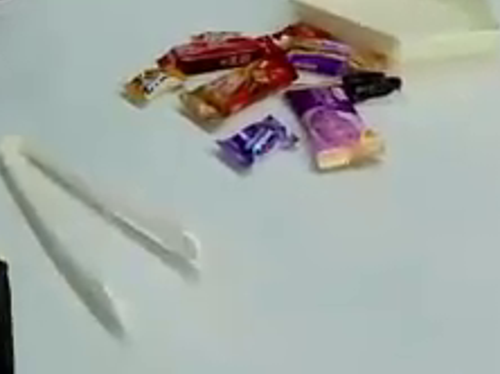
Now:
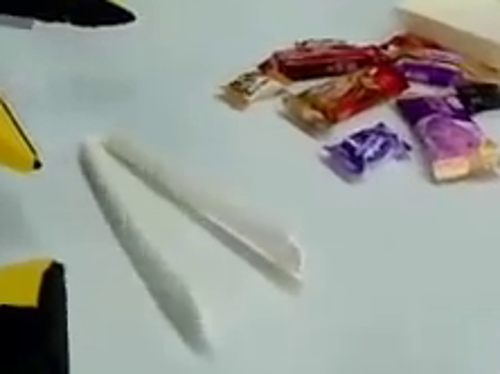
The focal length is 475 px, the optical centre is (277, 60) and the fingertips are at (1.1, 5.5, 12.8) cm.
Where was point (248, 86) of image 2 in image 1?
[148, 84]
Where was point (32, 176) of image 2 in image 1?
out of view
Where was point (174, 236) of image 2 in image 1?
[85, 233]
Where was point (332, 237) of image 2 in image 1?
[224, 228]
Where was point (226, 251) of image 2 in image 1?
[131, 244]
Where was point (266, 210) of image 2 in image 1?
[165, 204]
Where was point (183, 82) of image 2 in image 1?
[88, 78]
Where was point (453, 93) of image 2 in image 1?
[339, 83]
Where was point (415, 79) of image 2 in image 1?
[304, 69]
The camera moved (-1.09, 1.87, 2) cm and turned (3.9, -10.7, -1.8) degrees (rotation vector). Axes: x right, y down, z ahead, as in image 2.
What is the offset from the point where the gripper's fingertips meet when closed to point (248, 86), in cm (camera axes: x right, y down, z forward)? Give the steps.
Match in image 1: (148, 84)
Lens distortion: small
Without the rotation = (148, 84) rotated by (-3.9, 10.7, 1.8) degrees = (238, 113)
Parallax in y = 113 - 86 = 27 px
Pixels from centre = 113 - 60 = 53 px
Depth = (focal length × move down - pixels from centre × move ahead) / parallax = (475 × 1.87 - 53 × 2) / 27 = (888.25 - 106) / 27 = 782.25 / 27 = 29.0 cm
Right of the camera = (x - centre x) × depth / focal length = (248 - 277) × 29.0 / 475 = -1.8 cm
Down from the camera = (y - centre y) × depth / focal length = (86 - 60) × 29.0 / 475 = 1.6 cm
From the fingertips = (right, down, depth) - fingertips = (-1.8, 1.6, 29.0) - (1.1, 5.5, 12.8) = (-2.9, -3.9, 16.2) cm
Would closing now pinch that exact spot? no
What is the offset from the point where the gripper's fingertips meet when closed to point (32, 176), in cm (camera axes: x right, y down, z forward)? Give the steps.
Match in image 1: out of view, so can't triangulate
Depth by eye ≈ 21.6 cm
Right of the camera ≈ -12.6 cm
Down from the camera ≈ 6.0 cm
From the fingertips = (right, down, depth) - fingertips = (-12.6, 6.0, 21.6) - (1.1, 5.5, 12.8) = (-13.7, 0.5, 8.8) cm
Would closing now pinch that exact spot? no
